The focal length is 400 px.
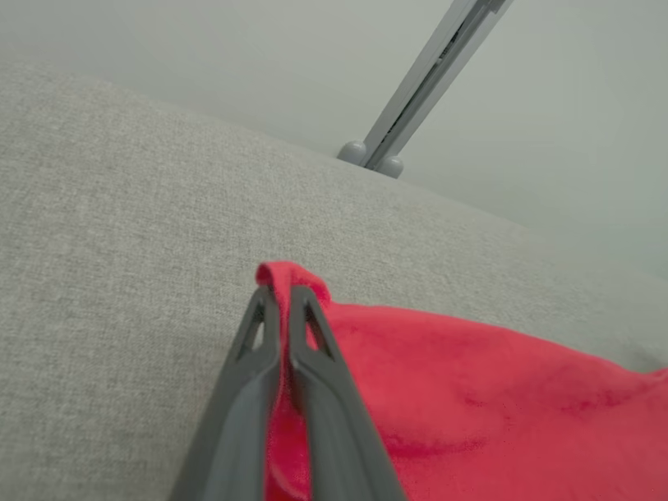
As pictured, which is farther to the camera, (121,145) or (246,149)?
(246,149)

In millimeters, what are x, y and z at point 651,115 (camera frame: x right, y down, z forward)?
(517, -221, 697)

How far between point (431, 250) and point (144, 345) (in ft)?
0.622

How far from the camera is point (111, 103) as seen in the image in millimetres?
224

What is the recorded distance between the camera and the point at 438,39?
0.567 metres

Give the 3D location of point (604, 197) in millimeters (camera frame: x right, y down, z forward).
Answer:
(519, -101, 820)

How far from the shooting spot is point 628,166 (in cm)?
76.8

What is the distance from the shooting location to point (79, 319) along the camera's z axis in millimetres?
124

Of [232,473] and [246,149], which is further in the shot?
[246,149]

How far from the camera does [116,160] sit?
0.613ft

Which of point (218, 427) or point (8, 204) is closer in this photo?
point (218, 427)

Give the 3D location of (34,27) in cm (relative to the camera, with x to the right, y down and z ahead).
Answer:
(-36.8, -27.8, 45.9)

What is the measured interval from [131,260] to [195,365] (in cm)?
5.1

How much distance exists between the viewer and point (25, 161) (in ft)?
0.526

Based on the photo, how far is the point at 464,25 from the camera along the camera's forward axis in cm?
57.0

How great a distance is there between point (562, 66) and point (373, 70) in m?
0.278

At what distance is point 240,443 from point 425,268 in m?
0.196

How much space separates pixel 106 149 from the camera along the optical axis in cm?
19.0

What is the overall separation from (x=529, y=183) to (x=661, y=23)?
28.2 cm

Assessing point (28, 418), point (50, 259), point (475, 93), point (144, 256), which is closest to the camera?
point (28, 418)

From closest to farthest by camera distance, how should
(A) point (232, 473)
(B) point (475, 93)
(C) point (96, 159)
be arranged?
1. (A) point (232, 473)
2. (C) point (96, 159)
3. (B) point (475, 93)

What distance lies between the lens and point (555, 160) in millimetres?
737
